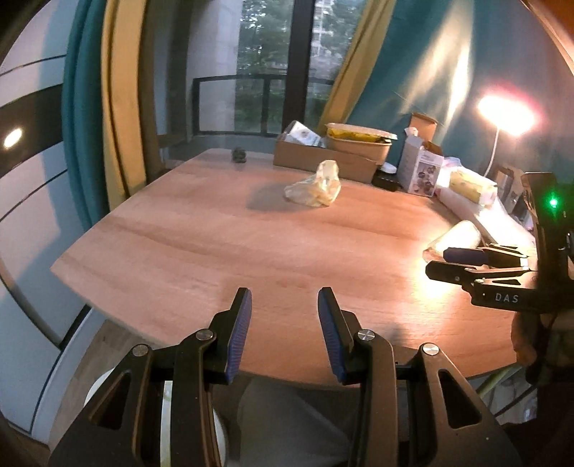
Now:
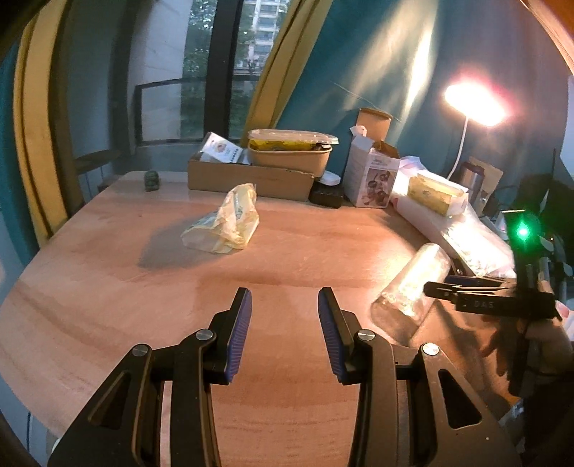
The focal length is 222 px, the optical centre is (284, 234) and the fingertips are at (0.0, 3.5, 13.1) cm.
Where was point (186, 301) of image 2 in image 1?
[291, 232]
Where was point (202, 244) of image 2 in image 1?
[299, 198]
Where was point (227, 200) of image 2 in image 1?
[320, 168]
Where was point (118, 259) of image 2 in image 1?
[225, 203]
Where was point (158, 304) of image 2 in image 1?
[270, 232]
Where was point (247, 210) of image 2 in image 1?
[332, 178]
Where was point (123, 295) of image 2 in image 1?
[237, 224]
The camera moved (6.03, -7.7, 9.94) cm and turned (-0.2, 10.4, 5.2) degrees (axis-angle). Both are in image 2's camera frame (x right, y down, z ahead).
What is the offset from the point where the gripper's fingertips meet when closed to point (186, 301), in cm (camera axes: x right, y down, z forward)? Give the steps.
Same point in image 1: (291, 232)
Lens distortion: too large to triangulate
Estimated depth ≈ 21.9 cm
Right of the camera ≈ -10.9 cm
Down from the camera ≈ 7.4 cm
Offset = (right, down, depth) - fingertips = (-10.9, 7.4, 21.9) - (0.0, 3.5, 13.1) = (-10.9, 3.9, 8.8) cm
Would closing now pinch that exact spot? no
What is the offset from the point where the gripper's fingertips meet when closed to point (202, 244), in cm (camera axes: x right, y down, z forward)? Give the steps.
Same point in image 1: (299, 198)
Lens distortion: too large to triangulate
Estimated depth ≈ 27.4 cm
Right of the camera ≈ -10.7 cm
Down from the camera ≈ 1.3 cm
Offset = (right, down, depth) - fingertips = (-10.7, 1.3, 27.4) - (0.0, 3.5, 13.1) = (-10.7, -2.2, 14.3) cm
Would closing now pinch that exact spot? no
